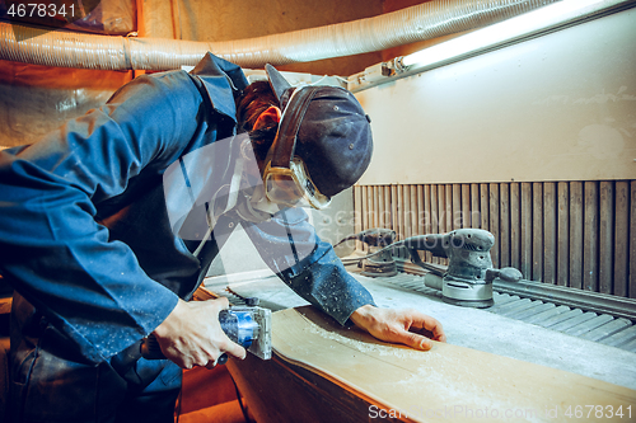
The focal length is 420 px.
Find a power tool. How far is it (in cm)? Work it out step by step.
Location: (461, 266)
Edge pixels: (405, 239), (518, 281)
Size in the image = sqrt((518 - 405)**2 + (281 - 239)**2) = 121 px
True size ~ 27.0 cm
Depth = focal length * true size / size in the image = 420 * 27.0 / 121 = 93.7 cm
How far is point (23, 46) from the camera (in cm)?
110.2
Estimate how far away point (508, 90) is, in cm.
101.6
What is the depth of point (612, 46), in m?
0.846
